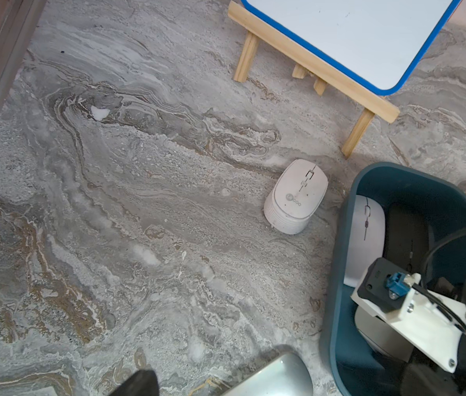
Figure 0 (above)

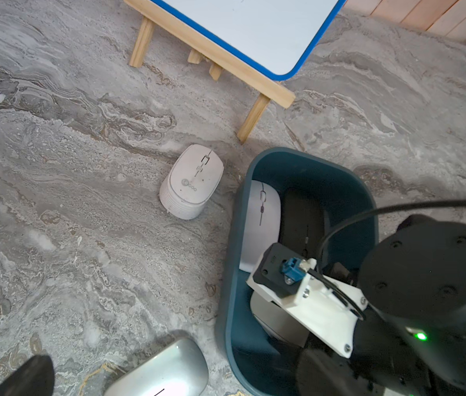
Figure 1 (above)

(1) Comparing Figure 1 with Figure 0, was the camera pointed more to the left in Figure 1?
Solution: No.
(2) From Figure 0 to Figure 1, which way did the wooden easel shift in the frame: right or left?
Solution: Left.
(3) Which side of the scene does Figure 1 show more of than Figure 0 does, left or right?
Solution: Right.
